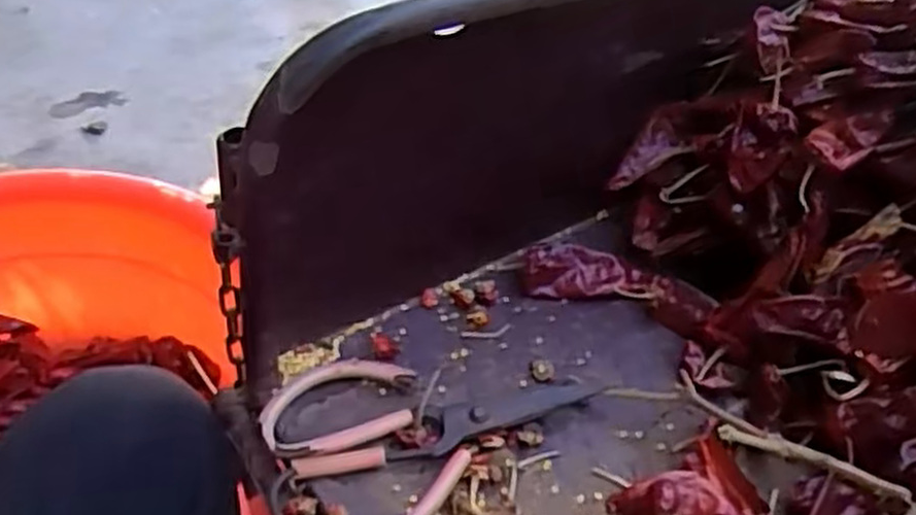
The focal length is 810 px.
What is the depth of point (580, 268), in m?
0.545
